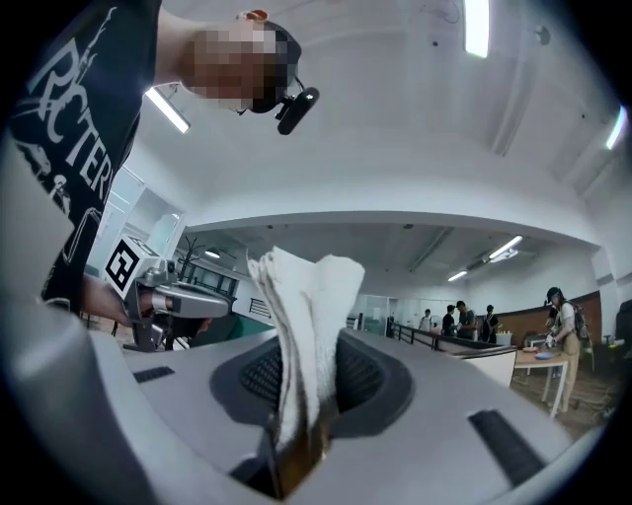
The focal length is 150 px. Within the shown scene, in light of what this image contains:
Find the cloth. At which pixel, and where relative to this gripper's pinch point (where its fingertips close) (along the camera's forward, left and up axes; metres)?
(305, 296), offset (-0.009, 0.001, 0.023)

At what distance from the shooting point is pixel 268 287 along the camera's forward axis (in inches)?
3.73

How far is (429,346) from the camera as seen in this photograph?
2023 millimetres

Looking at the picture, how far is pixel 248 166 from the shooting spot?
2.224 meters

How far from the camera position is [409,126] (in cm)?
153.0

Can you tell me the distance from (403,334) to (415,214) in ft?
12.509

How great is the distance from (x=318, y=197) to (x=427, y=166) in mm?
1315

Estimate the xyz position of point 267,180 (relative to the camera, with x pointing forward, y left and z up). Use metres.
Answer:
(1.869, 0.683, 0.963)

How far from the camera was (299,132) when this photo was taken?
6.354 feet

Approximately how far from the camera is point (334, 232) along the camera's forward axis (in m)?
3.645

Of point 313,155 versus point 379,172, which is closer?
point 379,172

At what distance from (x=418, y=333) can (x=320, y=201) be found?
3.345 m

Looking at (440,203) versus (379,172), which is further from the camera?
(379,172)

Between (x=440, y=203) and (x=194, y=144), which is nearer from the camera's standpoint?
(x=440, y=203)

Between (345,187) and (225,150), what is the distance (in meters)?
2.476

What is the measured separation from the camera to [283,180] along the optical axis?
1766mm

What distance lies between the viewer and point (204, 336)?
1.028m

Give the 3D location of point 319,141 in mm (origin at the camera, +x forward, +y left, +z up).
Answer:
(1937, -35, 1649)
